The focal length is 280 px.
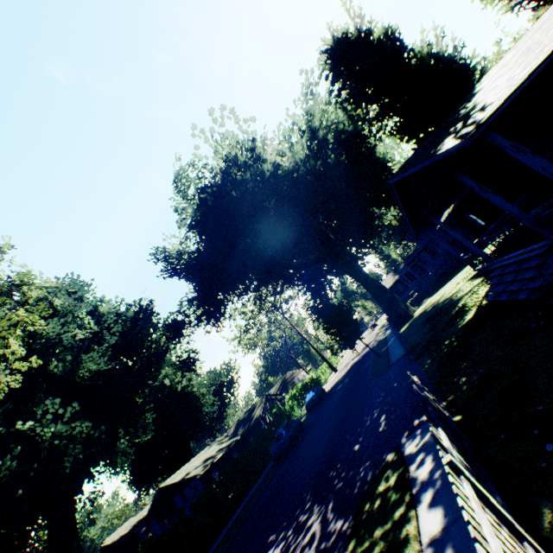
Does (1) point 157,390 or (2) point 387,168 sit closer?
(2) point 387,168

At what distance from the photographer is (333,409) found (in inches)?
841

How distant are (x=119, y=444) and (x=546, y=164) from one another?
142 ft

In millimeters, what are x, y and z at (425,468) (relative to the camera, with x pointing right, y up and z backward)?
(3207, -4137, -5949)

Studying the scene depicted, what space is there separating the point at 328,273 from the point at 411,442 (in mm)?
32534

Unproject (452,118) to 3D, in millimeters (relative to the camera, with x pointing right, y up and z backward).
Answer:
(6618, 5935, -10406)

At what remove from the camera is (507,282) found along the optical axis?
11.0m

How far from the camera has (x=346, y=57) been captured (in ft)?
68.7

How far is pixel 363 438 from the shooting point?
10.8 metres

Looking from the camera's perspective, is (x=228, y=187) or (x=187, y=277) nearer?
(x=228, y=187)

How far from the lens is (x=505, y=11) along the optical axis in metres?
20.0

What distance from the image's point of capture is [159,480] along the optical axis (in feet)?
172

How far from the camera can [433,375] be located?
10.5 meters

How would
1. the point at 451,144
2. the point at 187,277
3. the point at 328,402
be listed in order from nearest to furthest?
1. the point at 451,144
2. the point at 328,402
3. the point at 187,277

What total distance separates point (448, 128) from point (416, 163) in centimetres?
164

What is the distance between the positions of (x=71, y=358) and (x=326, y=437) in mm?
20973

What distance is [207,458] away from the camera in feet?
121

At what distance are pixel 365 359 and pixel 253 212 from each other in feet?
69.2

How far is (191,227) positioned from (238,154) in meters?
9.29

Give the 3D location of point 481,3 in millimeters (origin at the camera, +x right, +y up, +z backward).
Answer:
(15424, 20554, -20781)

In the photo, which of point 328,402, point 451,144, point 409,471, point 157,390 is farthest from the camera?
point 157,390

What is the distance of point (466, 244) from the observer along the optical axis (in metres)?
13.3

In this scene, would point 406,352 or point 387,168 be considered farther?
point 387,168
